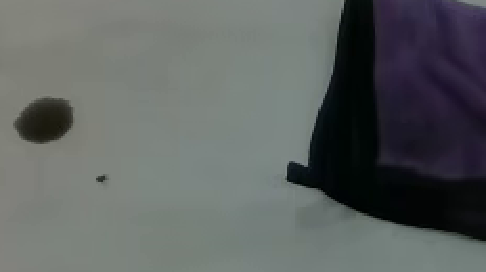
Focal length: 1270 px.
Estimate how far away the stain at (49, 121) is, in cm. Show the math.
Real span ~ 2.6 cm
Endpoints: (15, 121), (72, 121)
Span in pixels = 72 - 15 = 57 px
Depth = focal length * real span / span in pixels = 1270 * 2.6 / 57 = 57.9 cm
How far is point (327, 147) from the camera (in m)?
0.573
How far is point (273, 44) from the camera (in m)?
0.621
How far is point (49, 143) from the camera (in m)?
0.589
